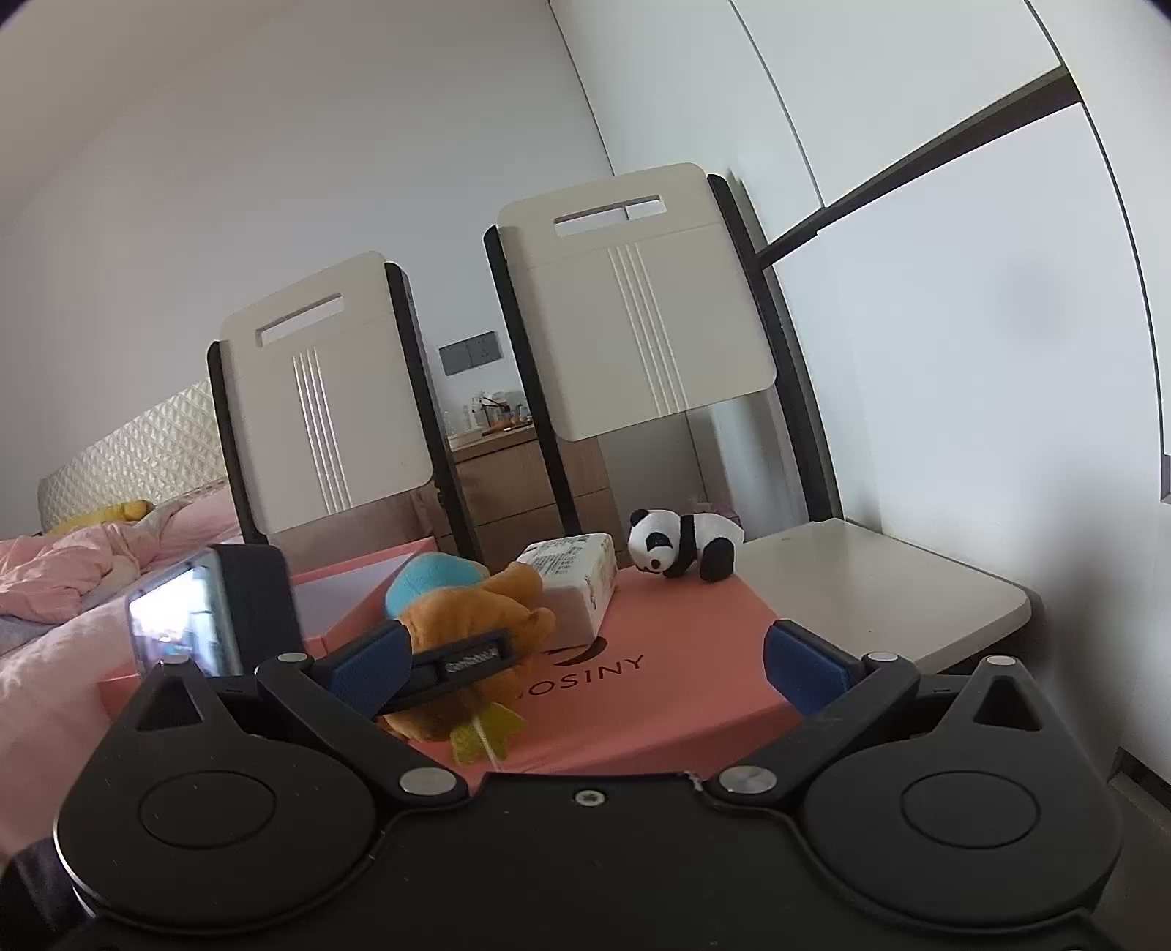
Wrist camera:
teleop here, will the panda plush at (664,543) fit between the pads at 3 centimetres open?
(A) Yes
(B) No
B
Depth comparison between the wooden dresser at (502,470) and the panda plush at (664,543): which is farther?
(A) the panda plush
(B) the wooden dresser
B
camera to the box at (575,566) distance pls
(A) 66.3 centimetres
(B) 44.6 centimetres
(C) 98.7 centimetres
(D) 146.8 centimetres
B
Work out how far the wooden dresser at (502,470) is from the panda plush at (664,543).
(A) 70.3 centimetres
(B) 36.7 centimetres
A
